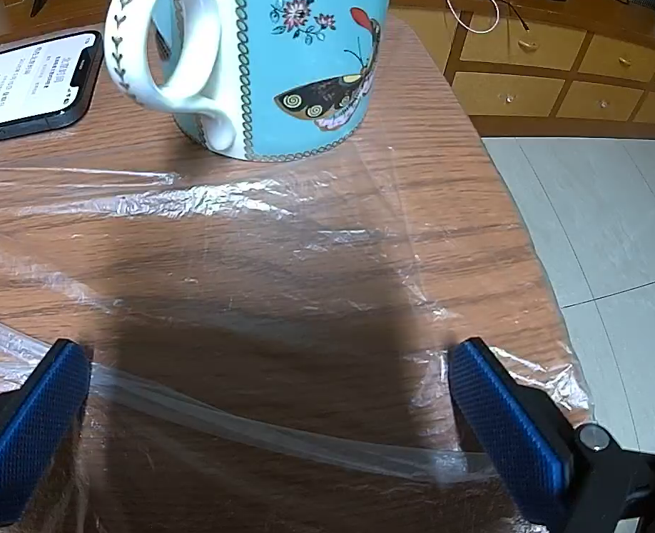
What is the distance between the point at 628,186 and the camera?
1329 millimetres

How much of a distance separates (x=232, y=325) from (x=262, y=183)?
0.169 feet

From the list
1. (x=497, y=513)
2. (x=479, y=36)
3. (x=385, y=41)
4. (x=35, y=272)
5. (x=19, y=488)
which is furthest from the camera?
(x=479, y=36)

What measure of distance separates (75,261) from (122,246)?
1.6 cm

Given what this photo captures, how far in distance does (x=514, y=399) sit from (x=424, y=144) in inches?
4.25

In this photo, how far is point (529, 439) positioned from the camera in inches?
2.95

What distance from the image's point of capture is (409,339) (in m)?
0.12

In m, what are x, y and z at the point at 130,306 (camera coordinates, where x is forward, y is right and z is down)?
(0.118, -0.057, 0.013)

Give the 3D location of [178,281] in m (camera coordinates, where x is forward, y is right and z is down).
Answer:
(0.124, -0.044, 0.005)

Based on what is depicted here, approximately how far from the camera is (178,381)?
11.0 cm

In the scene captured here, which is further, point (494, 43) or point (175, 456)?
point (494, 43)

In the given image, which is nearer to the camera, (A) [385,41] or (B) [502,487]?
(B) [502,487]

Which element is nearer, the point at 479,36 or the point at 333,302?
the point at 333,302

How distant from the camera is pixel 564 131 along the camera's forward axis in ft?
4.53

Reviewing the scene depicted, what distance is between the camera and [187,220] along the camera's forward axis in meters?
0.14

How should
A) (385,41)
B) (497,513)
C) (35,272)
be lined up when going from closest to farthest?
1. (497,513)
2. (35,272)
3. (385,41)

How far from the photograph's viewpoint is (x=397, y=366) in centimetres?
11.9

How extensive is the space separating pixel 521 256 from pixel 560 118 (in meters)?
1.49

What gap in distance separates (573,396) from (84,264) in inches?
6.22

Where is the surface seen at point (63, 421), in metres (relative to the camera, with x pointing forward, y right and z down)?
(0.087, -0.061, 0.039)

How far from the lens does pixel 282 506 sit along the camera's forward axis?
97 mm

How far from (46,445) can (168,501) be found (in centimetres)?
3.4

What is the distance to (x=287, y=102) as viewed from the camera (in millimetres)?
130
